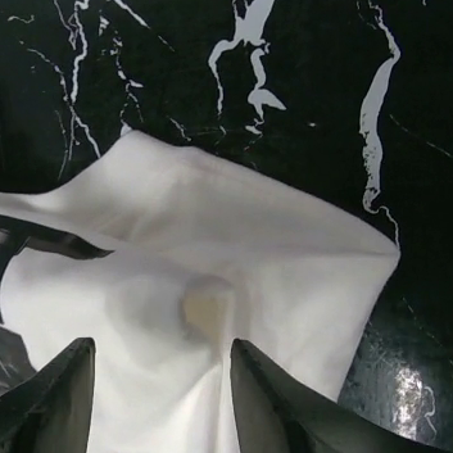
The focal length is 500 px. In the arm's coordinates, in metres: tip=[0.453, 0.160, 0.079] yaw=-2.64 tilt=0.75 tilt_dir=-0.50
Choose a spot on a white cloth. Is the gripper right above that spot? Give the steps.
White cloth: at (226, 254)
Where the gripper would land: (192, 328)
Error right in the picture ≈ 0.004 m
Error up in the picture ≈ 0.023 m
Picture right, in the arm's axes = (cos(yaw), sin(yaw)) = (cos(-2.64), sin(-2.64)) = (-0.877, -0.481)
Picture up, in the arm's axes = (-sin(yaw), cos(yaw)) = (0.481, -0.877)
Move = error right · picture right + error up · picture up = 0.004 · (-0.877, -0.481) + 0.023 · (0.481, -0.877) = (0.008, -0.022) m
New position = tip + move = (0.453, 0.160) + (0.008, -0.022) = (0.461, 0.138) m
Distance to move = √(0.008² + (-0.022)²) = 0.023 m
Lined up (within 0.02 m)? 0.023 ≥ 0.02, so no
